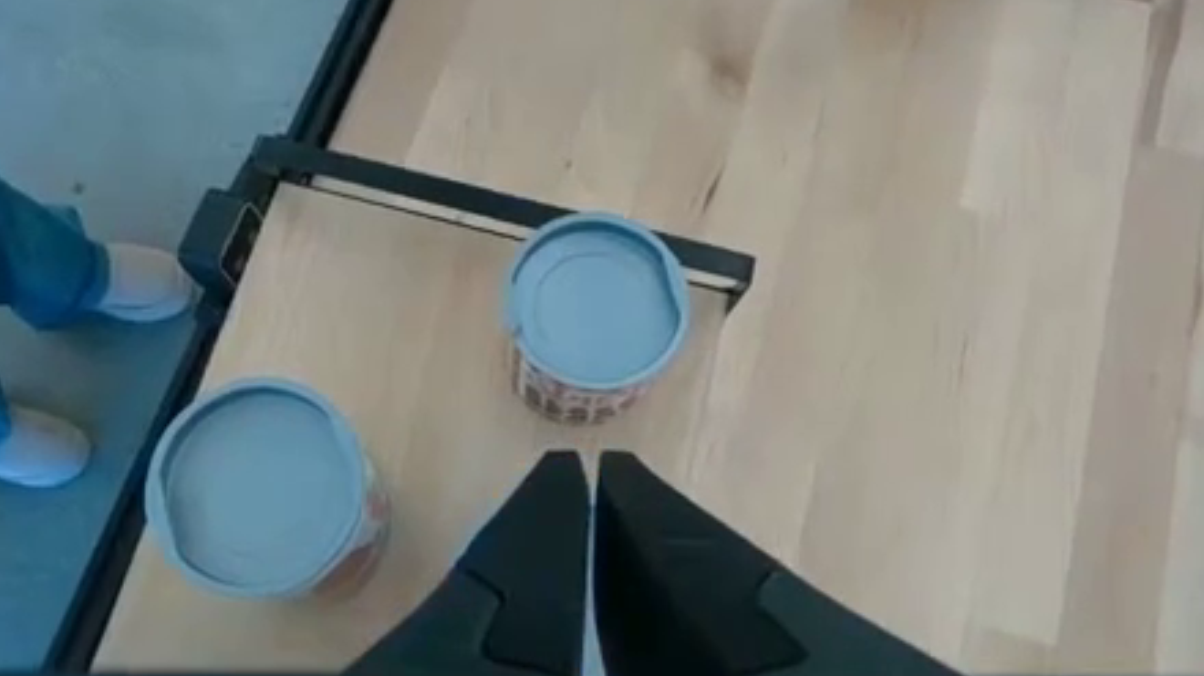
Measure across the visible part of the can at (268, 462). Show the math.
True span ≈ 6.6 cm
Edge pixels: (268, 379), (268, 598)
Span in pixels = 598 − 379 = 219 px
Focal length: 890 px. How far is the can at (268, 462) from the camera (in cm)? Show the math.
Depth = focal length × true span ÷ span in pixels = 890 × 6.6 ÷ 219 = 26.8 cm
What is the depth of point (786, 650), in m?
0.06
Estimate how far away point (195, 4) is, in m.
1.52
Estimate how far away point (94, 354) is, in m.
1.34
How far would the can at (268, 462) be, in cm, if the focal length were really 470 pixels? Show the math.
Depth = focal length × true span ÷ span in pixels = 470 × 6.6 ÷ 219 = 14.2 cm
